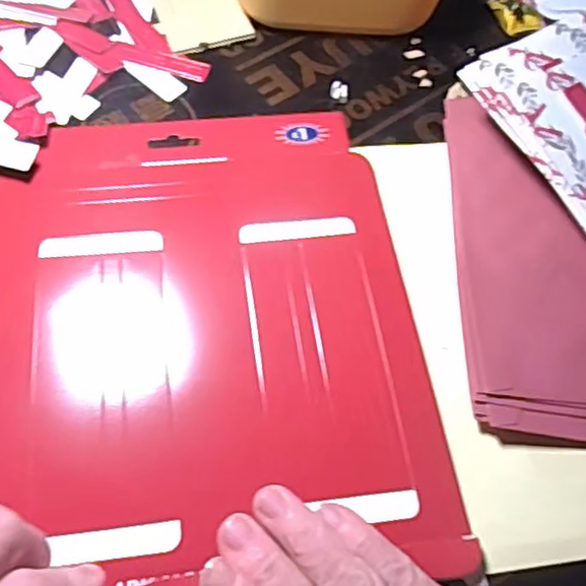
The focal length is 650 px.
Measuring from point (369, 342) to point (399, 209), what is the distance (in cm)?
8.0

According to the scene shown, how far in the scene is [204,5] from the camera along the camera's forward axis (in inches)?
15.66

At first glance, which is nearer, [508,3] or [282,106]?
[282,106]

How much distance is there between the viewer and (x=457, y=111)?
0.37 meters

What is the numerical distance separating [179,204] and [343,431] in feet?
0.46

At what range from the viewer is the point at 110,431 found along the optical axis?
0.28 metres

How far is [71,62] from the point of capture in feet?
1.20

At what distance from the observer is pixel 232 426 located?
0.29 meters

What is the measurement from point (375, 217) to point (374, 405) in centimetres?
9.9

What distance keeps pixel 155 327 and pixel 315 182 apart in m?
0.12

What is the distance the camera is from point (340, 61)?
15.41 inches

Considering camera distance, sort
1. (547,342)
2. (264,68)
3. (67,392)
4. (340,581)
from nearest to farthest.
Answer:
(340,581) → (67,392) → (547,342) → (264,68)

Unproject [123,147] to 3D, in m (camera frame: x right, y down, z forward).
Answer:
(-0.092, -0.079, 0.344)

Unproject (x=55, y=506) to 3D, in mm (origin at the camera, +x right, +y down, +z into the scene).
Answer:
(-94, 83, 258)

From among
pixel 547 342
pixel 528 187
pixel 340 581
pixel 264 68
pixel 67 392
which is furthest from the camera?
pixel 264 68

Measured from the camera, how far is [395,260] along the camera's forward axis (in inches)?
12.97

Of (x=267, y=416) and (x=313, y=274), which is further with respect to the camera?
(x=313, y=274)

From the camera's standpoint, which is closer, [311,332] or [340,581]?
[340,581]

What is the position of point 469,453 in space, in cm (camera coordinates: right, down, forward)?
(7.6, 6.8, 29.1)

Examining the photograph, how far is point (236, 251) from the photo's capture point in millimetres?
323

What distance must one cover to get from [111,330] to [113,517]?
8.1 cm

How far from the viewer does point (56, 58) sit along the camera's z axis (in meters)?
0.36
